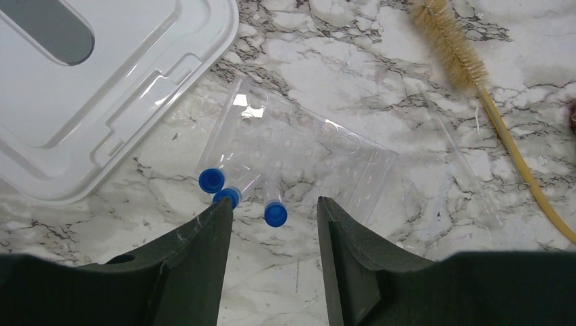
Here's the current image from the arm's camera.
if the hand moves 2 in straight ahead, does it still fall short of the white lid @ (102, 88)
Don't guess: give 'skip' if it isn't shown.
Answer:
yes
